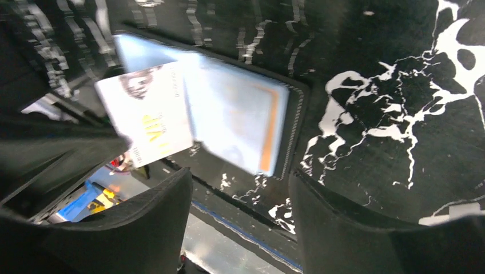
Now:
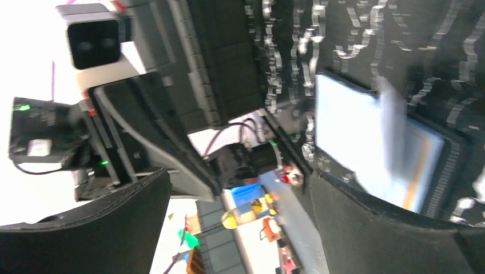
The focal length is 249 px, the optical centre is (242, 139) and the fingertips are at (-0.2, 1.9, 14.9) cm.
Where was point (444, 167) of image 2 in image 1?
[294, 118]
